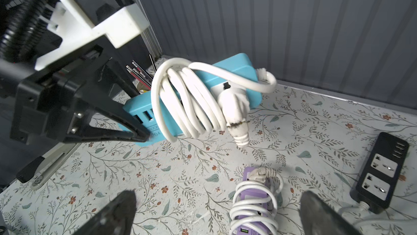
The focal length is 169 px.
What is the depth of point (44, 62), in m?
0.144
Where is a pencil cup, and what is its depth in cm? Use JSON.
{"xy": [139, 76], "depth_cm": 52.9}
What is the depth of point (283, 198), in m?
0.353
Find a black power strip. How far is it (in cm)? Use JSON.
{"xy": [381, 173], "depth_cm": 32.4}
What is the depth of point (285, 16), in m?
0.465
